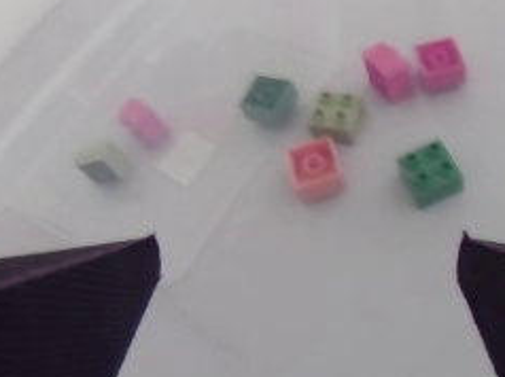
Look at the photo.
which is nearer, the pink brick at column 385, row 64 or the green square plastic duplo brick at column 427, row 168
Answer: the green square plastic duplo brick
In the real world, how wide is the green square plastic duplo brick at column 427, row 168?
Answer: 33 mm
